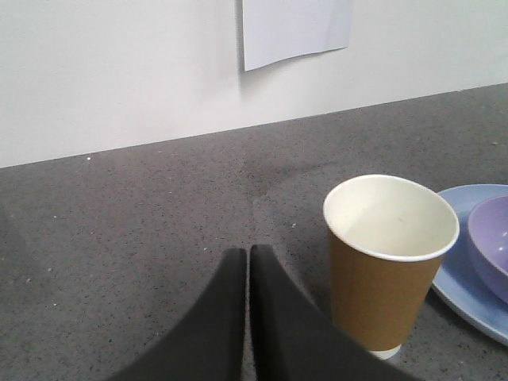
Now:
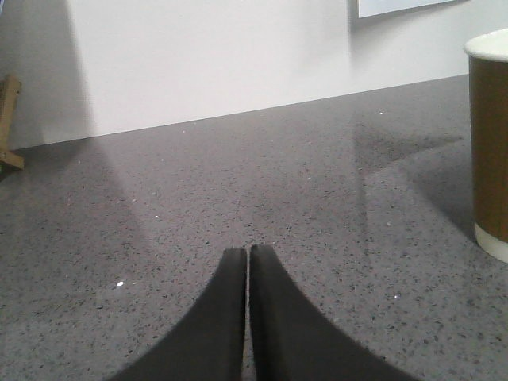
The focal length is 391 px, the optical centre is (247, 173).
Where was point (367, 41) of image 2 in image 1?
[258, 81]
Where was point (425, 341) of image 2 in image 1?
out of view
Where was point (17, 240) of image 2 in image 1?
out of view
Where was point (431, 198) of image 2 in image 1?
[303, 276]
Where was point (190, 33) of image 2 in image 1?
[79, 66]
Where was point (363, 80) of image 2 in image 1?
[255, 114]
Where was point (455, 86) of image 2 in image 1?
[330, 129]
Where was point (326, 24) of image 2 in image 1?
[220, 63]
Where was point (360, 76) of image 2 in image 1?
[252, 111]
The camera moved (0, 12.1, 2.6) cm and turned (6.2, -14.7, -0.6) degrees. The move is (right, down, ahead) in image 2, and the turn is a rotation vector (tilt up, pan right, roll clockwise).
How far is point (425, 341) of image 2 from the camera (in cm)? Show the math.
In image 1: out of view, so can't triangulate
Depth by eye ≈ 20.0 cm
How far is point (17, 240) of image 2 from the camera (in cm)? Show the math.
In image 1: out of view, so can't triangulate
Depth by eye ≈ 35.4 cm
